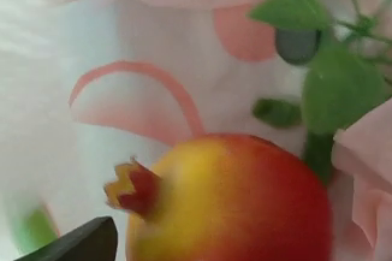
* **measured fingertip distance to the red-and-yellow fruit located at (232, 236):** 2.1cm
